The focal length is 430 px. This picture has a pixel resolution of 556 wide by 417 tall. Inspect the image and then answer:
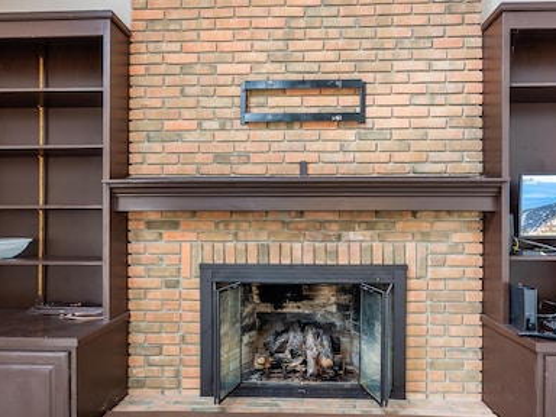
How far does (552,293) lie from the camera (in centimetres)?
244

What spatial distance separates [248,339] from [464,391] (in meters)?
1.28

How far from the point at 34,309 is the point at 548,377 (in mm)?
2695

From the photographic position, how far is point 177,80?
2.57 metres

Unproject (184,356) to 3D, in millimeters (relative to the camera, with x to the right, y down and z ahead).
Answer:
(-540, 869, 2501)

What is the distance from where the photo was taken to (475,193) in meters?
2.16

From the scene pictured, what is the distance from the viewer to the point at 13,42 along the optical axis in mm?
2625

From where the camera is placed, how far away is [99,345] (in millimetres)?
2200

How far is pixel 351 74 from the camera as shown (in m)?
2.49

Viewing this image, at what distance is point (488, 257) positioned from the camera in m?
2.31

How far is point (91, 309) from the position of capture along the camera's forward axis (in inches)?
97.1

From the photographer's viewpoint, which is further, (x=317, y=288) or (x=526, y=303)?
(x=317, y=288)

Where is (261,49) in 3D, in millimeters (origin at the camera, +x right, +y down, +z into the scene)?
(-90, -908, 2535)

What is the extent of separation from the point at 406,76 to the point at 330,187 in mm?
840

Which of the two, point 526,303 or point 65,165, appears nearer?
point 526,303

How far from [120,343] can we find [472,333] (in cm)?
198

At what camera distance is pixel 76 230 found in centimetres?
268

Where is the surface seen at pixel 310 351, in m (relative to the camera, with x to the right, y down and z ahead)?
(0.20, 0.87, 2.59)

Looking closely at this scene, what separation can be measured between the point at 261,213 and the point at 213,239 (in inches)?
12.5

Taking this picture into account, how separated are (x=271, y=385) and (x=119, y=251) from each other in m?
1.16

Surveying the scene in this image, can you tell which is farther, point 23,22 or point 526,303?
point 23,22
